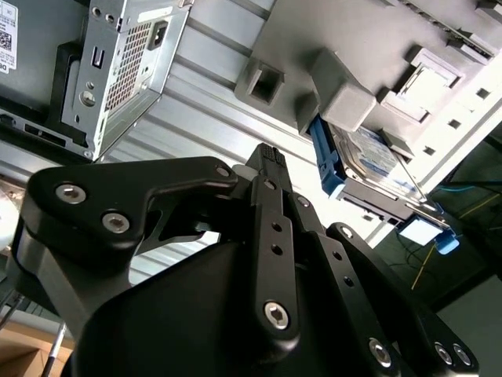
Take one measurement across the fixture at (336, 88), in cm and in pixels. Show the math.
Actual span ≈ 28.0 cm
Opposite edges: (248, 59), (473, 135)
Span in pixels = √((473 - 248)² + (135 - 59)²) = 237 px
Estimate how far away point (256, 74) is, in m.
0.297
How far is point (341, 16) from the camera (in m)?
0.300
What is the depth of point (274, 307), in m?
0.067
